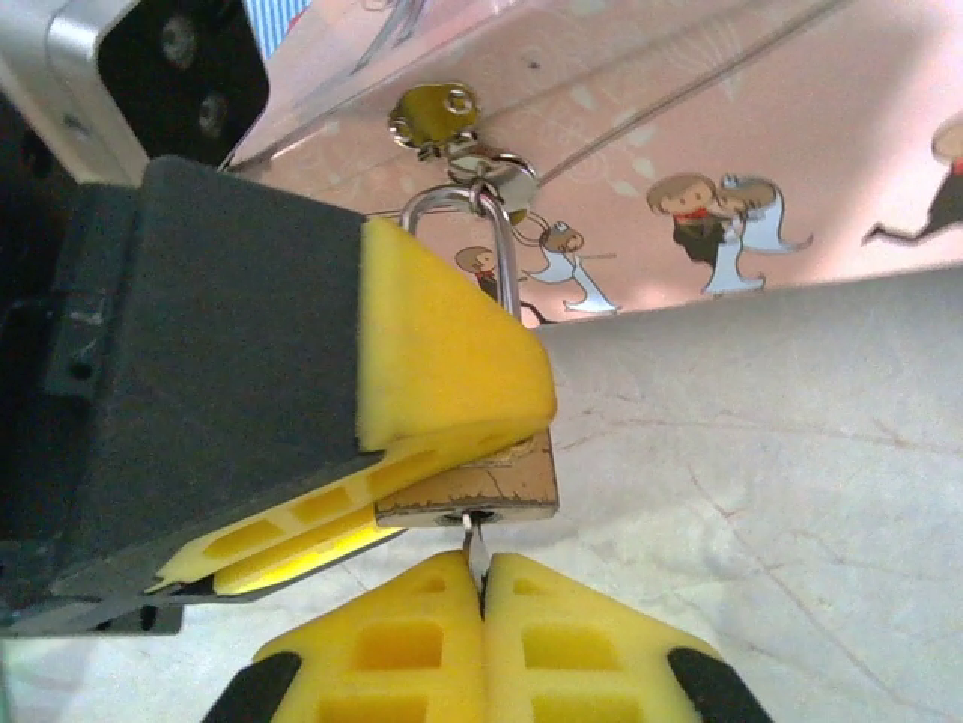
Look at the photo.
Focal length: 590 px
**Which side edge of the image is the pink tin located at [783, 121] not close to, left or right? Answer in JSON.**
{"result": "left"}

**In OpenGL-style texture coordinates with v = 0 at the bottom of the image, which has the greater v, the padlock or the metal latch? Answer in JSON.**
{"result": "the metal latch"}

